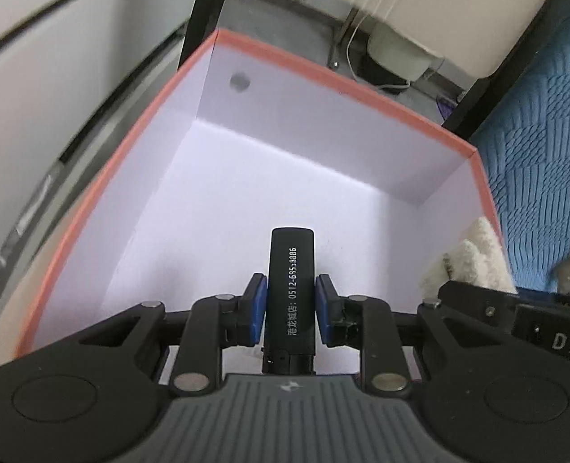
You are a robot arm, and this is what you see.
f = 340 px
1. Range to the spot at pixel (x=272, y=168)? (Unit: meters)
About 0.334 meters from the camera.
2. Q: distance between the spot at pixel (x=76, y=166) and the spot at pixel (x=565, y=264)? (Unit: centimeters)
About 81.5 centimeters, straight-line.
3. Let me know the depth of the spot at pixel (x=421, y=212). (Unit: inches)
That's 15.0 inches.
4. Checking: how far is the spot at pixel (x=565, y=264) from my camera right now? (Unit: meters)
It's 0.443 meters away.
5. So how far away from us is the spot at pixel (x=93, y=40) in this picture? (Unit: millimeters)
286 millimeters, roughly.
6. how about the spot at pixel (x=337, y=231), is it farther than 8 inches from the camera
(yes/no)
Yes.
